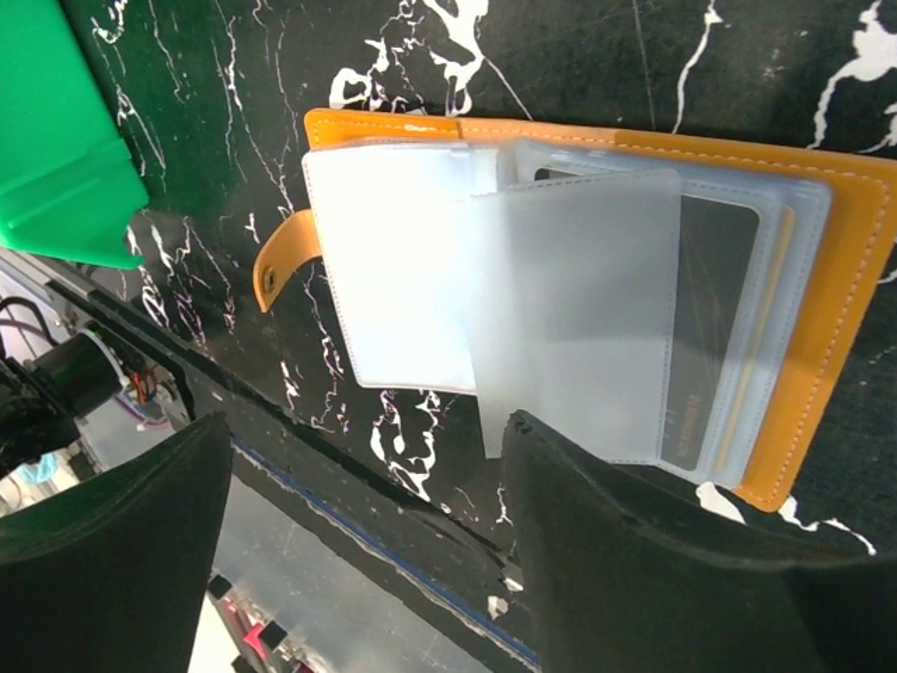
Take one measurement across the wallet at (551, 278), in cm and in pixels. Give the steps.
Physical span ≈ 17.6 cm
Edges: (283, 224), (851, 340)
Apparent span = √((851 - 283)² + (340 - 224)²) = 580 px
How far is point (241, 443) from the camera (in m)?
0.47
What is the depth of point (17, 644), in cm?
6.1
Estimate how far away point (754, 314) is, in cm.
13.9
